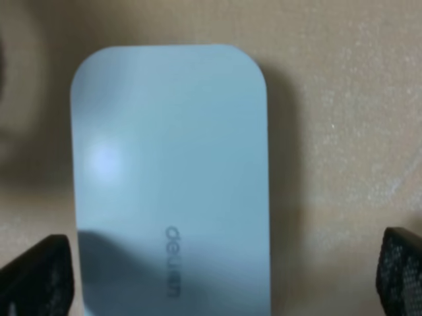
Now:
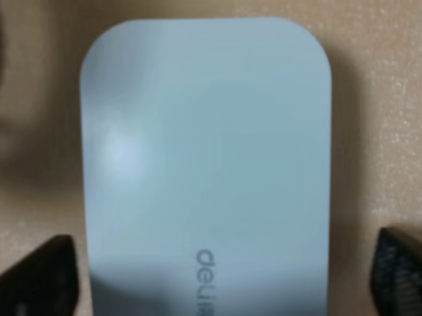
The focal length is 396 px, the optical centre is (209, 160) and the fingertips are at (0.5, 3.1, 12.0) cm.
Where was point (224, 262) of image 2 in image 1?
[187, 237]
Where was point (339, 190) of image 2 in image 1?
[283, 182]
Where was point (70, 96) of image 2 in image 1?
[61, 108]
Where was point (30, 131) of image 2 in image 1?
[26, 139]
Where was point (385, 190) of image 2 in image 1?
[320, 181]
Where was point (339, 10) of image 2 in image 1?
[277, 37]
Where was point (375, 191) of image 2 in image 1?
[312, 183]
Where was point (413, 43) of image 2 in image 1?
[337, 62]
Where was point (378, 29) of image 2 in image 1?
[308, 52]
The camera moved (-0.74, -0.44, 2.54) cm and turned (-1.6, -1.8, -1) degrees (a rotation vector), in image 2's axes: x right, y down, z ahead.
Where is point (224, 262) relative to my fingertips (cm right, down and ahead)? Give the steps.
In image 1: (187, 237)
Lens distortion: small
With the camera's turn undone = (187, 237) rotated by (1.6, 1.8, 1) degrees = (198, 225)
Disparity in y = 225 - 262 = -37 px
Pixels from centre = 225 - 160 = 65 px
Depth = (focal length * move down - pixels from centre * move ahead) / disparity = (396 * (-0.44) - 65 * 2.54) / (-37) = (-174.24 - 165.1) / (-37) = -339.34 / (-37) = 9.2 cm
Right of the camera = (x - centre x) * depth / focal length = (224 - 209) * 9.2 / 396 = 0.3 cm
Down from the camera = (y - centre y) * depth / focal length = (262 - 160) * 9.2 / 396 = 2.4 cm
Offset = (right, down, depth) - fingertips = (0.3, 2.4, 9.2) - (0.5, 3.1, 12.0) = (-0.2, -0.7, -2.8) cm
If I closed now, would that point be between the fingertips? maybe
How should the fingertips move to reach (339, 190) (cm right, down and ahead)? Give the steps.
In image 1: (283, 182)
Lens distortion: small
With the camera's turn undone = (283, 182) rotated by (1.6, 1.8, 1) degrees = (296, 172)
Disparity in x = 296 - 339 = -43 px
Pixels from centre = 296 - 209 = 87 px
Depth = (focal length * move right - pixels from centre * move ahead) / disparity = (396 * (-0.74) - 87 * 2.54) / (-43) = (-293.04 - 220.98) / (-43) = -514.02 / (-43) = 12.0 cm
Right of the camera = (x - centre x) * depth / focal length = (339 - 209) * 12.0 / 396 = 3.9 cm
Down from the camera = (y - centre y) * depth / focal length = (190 - 160) * 12.0 / 396 = 0.9 cm
Offset = (right, down, depth) - fingertips = (3.9, 0.9, 12.0) - (0.5, 3.1, 12.0) = (3.4, -2.2, 0.0) cm
If I closed now, would that point be between the fingertips? no
